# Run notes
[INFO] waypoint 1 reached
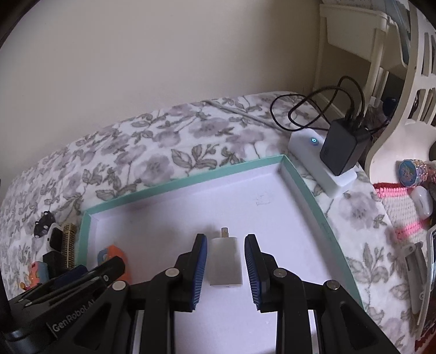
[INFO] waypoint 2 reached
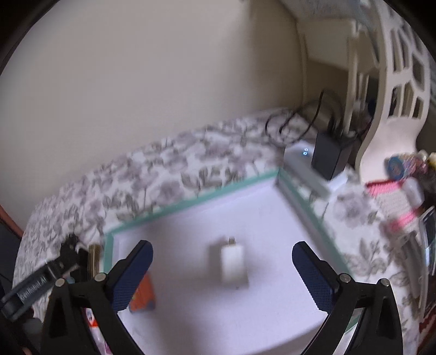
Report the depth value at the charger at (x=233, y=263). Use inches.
6.0 inches, roughly.

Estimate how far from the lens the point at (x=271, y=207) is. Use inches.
It's 9.0 inches away.

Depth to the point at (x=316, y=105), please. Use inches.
15.7 inches or so.

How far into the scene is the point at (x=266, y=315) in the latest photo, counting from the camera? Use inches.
I'd say 5.5 inches.

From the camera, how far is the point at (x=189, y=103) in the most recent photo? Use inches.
Approximately 15.5 inches.

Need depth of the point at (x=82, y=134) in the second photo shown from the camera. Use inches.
It's 14.3 inches away.

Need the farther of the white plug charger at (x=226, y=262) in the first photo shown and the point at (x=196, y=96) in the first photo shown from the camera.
Looks like the point at (x=196, y=96) in the first photo shown.

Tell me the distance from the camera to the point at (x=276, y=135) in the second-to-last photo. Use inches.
About 11.3 inches from the camera.

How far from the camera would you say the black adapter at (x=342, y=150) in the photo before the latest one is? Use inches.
Somewhere near 6.6 inches.

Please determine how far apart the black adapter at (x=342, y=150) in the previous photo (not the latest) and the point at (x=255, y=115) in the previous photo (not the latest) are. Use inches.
~8.0 inches

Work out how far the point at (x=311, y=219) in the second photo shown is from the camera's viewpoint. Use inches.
It's about 7.3 inches away.

